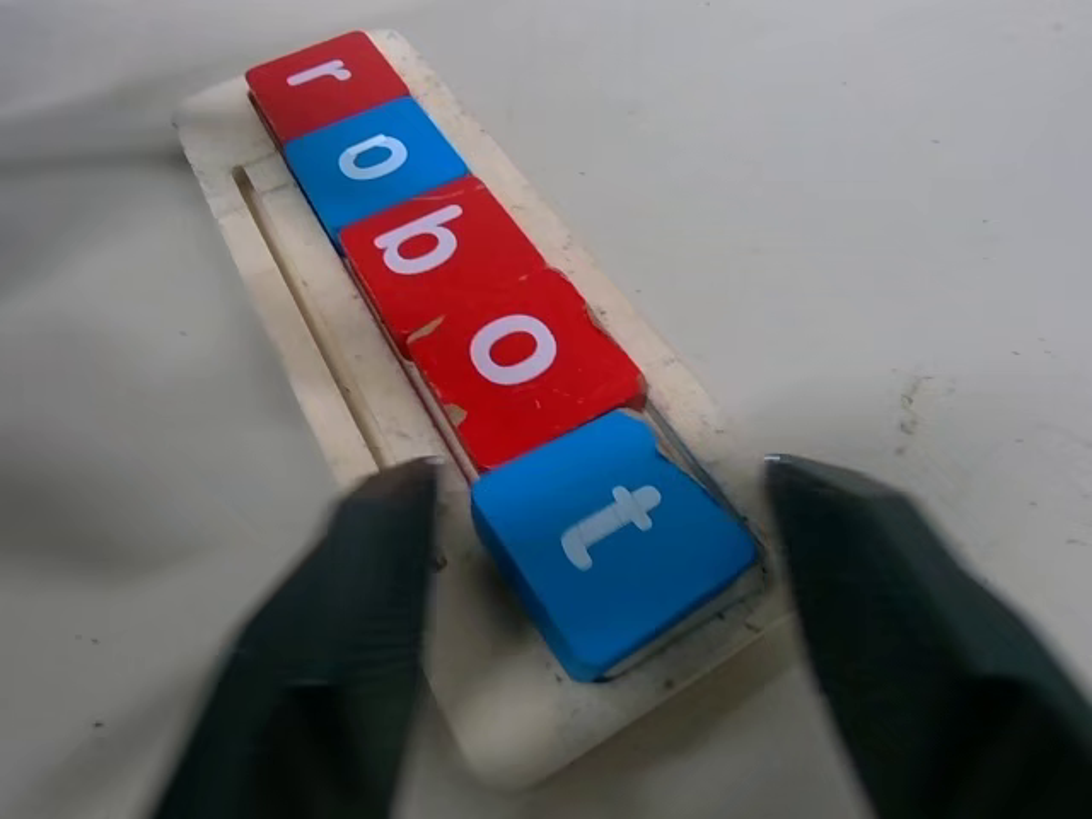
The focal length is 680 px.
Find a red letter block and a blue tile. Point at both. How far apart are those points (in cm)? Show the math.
Red letter block: pixel (338, 77), depth ≈ 15.9 cm
Blue tile: pixel (611, 545), depth ≈ 9.3 cm
Gap across the image ≈ 11.3 cm
Depth gap = 15.9 - 9.3 = 6.6 cm
Distance = √(gap across the image² + depth gap²) = √(11.3² + 6.6²) = 13.1 cm
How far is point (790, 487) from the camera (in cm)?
9.2
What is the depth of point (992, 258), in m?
0.132
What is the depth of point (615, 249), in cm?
13.9
